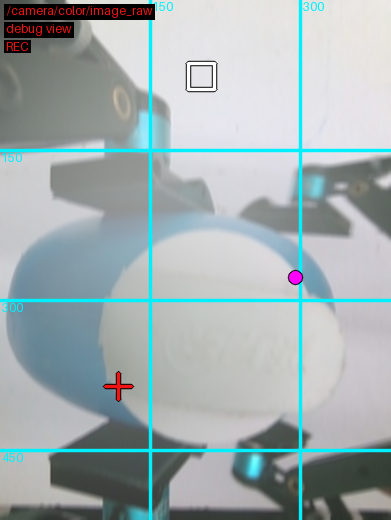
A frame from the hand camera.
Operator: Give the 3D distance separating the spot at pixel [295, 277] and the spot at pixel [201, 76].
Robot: 0.273 m
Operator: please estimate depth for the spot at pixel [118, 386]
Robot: 0.071 m
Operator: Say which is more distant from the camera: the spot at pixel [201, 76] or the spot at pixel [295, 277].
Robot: the spot at pixel [201, 76]
